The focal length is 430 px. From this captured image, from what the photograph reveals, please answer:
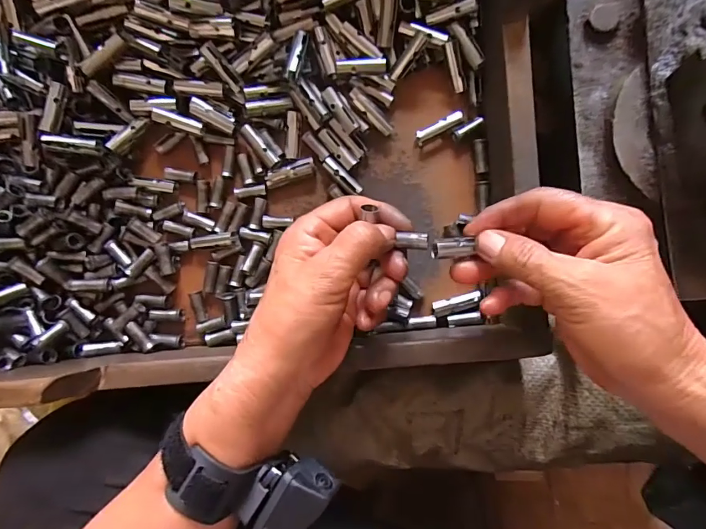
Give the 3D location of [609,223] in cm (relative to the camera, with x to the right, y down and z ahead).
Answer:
(12.6, -2.0, 20.9)

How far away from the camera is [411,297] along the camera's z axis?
32.4 centimetres

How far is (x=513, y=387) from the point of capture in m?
0.32

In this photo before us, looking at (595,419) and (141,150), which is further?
(141,150)

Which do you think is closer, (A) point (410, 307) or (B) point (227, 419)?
(B) point (227, 419)

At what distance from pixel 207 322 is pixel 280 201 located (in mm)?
112

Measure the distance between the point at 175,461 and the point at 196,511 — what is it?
2.8cm

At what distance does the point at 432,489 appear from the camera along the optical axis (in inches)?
26.93

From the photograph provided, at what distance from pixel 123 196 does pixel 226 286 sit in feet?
0.34

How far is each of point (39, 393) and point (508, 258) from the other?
0.941 feet

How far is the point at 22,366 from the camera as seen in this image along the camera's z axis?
0.31m

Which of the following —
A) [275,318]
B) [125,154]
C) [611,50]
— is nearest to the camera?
[275,318]

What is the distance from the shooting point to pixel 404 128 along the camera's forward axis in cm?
33.7

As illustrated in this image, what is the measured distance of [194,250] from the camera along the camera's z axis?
336 millimetres

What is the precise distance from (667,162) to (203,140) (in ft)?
1.06

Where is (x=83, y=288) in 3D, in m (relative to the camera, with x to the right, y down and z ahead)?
(-0.201, 0.018, 0.318)

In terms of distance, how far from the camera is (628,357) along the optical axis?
7.65 inches

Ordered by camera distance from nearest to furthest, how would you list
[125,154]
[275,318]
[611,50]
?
[275,318] → [611,50] → [125,154]

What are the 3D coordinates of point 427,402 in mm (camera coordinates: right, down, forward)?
(58, 107, 333)

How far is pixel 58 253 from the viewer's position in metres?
0.32

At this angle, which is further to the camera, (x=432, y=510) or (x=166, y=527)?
(x=432, y=510)

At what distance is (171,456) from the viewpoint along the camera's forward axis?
23.5cm

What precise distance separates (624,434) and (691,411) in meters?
0.12
